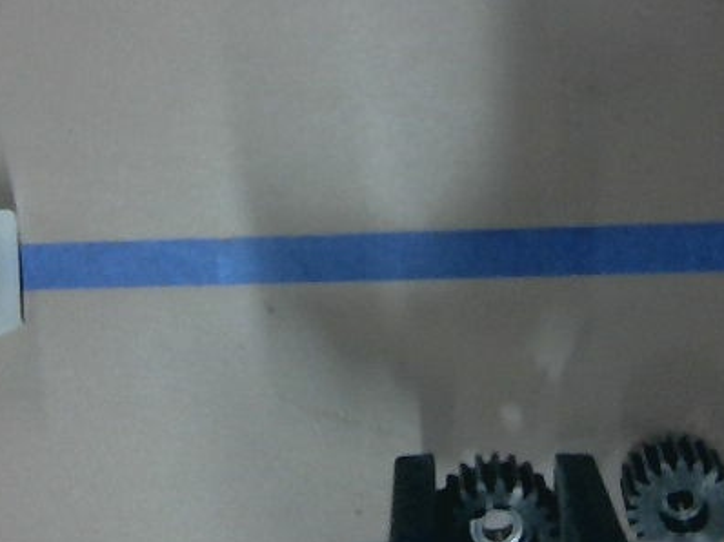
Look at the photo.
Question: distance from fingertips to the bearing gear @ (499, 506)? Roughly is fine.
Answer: 1 cm

